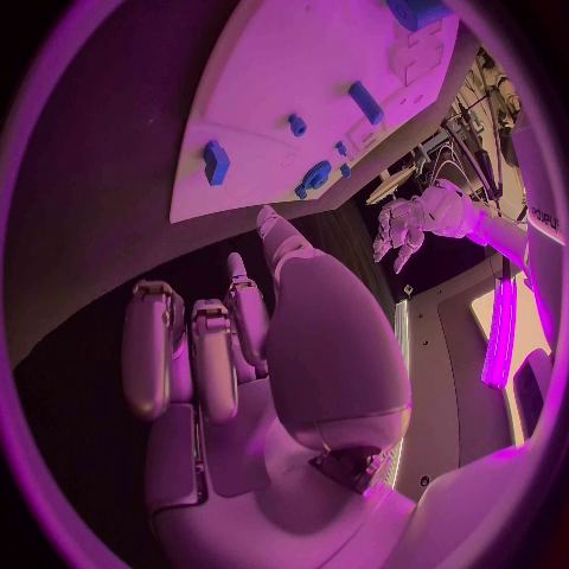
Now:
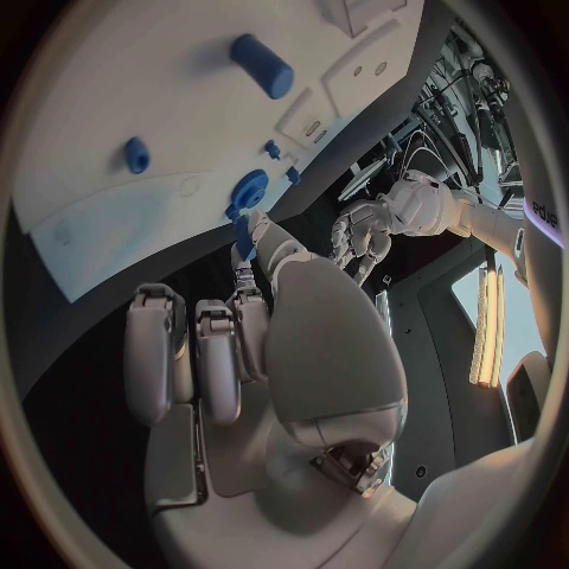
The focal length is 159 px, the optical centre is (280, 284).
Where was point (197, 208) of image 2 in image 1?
[283, 178]
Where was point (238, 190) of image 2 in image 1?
[310, 173]
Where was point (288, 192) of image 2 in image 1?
[335, 185]
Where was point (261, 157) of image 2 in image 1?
[332, 151]
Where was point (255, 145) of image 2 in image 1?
[331, 142]
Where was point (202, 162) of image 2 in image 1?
[305, 145]
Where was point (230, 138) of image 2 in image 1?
[324, 134]
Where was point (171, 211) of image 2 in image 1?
[270, 174]
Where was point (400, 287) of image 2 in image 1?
[420, 299]
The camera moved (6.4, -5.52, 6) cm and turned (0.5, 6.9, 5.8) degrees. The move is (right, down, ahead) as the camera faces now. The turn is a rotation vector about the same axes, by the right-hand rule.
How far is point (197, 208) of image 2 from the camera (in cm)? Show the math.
Match in image 1: (283, 178)
Lens distortion: too large to triangulate
Estimated depth ≈ 16.8 cm
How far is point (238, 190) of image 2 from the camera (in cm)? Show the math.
Match in image 1: (310, 173)
Lens distortion: too large to triangulate
Estimated depth ≈ 19.0 cm
